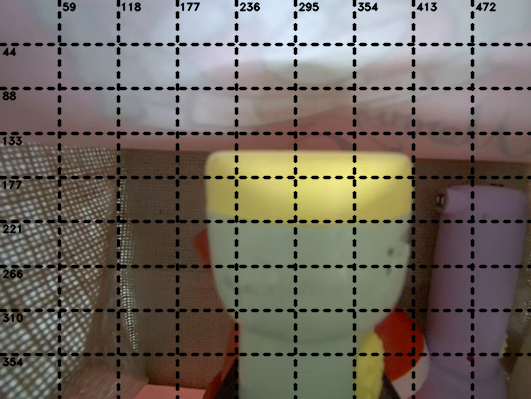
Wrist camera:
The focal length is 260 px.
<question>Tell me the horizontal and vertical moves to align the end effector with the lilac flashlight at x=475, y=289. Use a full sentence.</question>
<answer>To aim the arm at the lilac flashlight at x=475, y=289, jog it 8.0 centimeters to the right and 0.2 centimeters up.</answer>
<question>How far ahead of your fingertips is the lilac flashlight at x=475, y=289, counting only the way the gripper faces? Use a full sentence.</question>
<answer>Projected onto the approach axis, the distance from the fingertips to the lilac flashlight at x=475, y=289 comes to 3.3 centimeters.</answer>
